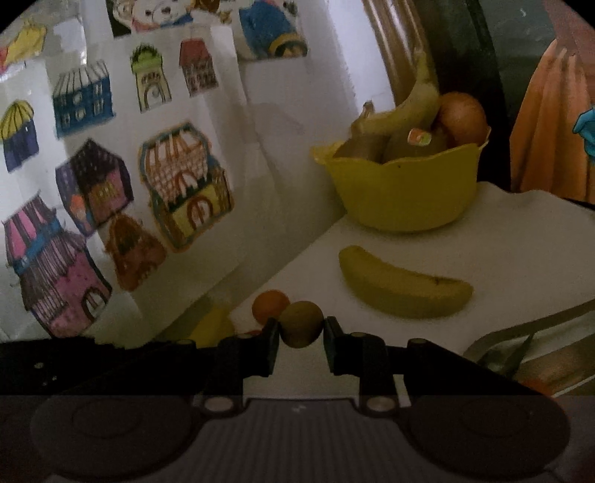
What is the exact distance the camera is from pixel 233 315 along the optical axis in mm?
261

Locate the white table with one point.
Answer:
[513, 245]

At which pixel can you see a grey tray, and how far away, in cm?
(521, 334), 12.9 cm

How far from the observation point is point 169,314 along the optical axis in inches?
8.66

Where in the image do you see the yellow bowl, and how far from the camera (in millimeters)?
(405, 193), 234 millimeters

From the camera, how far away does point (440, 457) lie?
3.6 centimetres

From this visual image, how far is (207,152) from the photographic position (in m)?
0.23

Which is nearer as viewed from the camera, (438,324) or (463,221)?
(438,324)

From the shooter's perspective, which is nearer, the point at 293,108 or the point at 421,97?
the point at 421,97

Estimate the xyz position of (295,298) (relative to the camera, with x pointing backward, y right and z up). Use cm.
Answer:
(-25.6, -0.3, -3.8)

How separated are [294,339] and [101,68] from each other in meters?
0.25

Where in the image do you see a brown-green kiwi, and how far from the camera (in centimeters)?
(301, 321), 13.8 centimeters

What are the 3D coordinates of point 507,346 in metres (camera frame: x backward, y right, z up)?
(-0.128, 0.130, -0.055)

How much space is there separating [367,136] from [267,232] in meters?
0.15

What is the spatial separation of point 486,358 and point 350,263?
138 millimetres

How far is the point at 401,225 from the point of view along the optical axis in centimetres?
27.0

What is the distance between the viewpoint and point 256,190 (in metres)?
0.28

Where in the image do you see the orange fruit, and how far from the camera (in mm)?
[269, 304], 225 mm

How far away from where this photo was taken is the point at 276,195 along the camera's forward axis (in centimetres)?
30.0

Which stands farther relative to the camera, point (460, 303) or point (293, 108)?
point (293, 108)

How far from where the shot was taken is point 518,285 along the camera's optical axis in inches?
6.86

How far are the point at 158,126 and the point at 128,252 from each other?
0.11 metres
